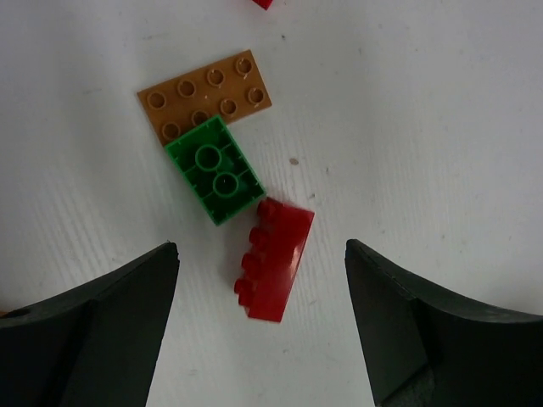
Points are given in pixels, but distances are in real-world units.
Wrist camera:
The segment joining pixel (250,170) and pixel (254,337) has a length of 11.0 centimetres.
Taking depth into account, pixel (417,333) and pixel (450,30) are 21.6 centimetres apart.
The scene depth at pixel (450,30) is 21.5 centimetres.
